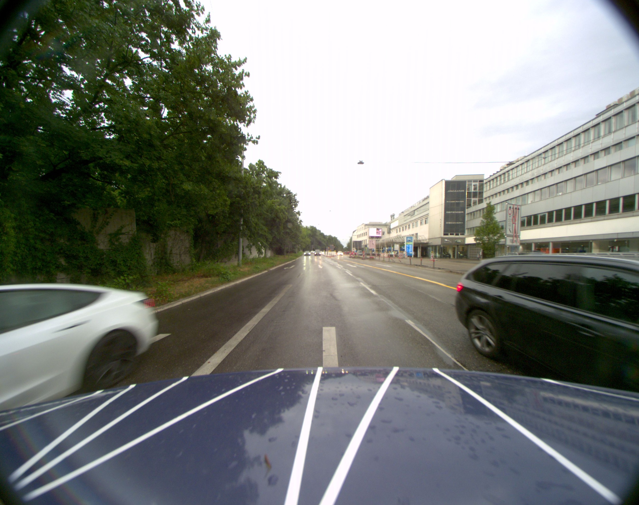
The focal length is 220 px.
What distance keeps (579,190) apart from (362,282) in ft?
109

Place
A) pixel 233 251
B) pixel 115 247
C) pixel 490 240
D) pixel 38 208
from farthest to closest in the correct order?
pixel 490 240 → pixel 233 251 → pixel 115 247 → pixel 38 208

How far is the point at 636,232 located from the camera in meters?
20.9

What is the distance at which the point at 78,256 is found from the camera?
732 cm

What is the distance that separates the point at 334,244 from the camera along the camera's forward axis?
76.8 meters

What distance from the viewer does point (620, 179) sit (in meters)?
22.2

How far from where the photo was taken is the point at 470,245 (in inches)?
2067

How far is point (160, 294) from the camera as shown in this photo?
765 centimetres

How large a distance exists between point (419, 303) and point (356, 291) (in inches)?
107

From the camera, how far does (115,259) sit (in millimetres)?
8073

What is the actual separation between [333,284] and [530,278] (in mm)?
8946

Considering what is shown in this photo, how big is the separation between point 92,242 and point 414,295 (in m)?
11.5

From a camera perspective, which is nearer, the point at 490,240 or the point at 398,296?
the point at 398,296

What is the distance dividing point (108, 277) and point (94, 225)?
1.96 metres

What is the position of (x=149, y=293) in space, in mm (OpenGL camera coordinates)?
(-6573, -1453, -8590)

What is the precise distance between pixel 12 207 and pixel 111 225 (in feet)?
8.40

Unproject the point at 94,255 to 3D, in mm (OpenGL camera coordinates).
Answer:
(-7889, -7, -7834)

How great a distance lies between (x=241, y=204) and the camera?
49.1 ft

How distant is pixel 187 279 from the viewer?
38.9ft

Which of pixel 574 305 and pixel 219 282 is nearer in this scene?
pixel 574 305

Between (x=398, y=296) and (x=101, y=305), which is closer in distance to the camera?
(x=101, y=305)

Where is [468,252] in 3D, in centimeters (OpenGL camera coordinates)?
(3511, 51, -5318)

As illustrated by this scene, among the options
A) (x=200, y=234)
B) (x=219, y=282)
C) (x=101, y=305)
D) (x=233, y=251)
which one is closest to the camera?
(x=101, y=305)
